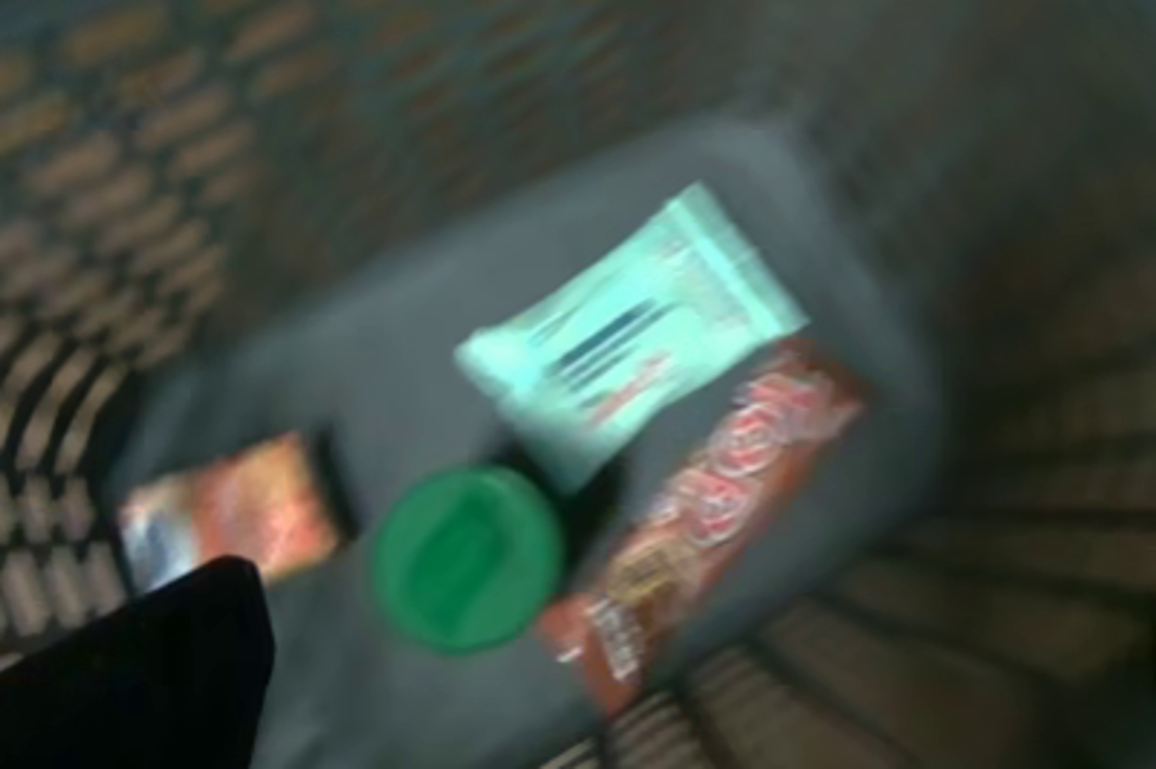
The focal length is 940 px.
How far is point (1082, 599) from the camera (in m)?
0.28
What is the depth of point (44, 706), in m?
0.07
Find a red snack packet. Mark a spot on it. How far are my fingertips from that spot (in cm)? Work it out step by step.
Where the fingertips would meet: at (696, 614), depth ≈ 9.5 cm
Red snack packet: at (605, 628), depth ≈ 40.1 cm
Forward = object depth - fingertip depth = 40.1 - 9.5 = 30.6 cm
Right of the fingertips ≈ -4.2 cm
Down from the fingertips ≈ 11.5 cm
Total distance = sqrt(forward^2 + right^2 + down^2) = sqrt(30.6^2 + (-4.2)^2 + 11.5^2) = 33.0 cm
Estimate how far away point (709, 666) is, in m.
0.40
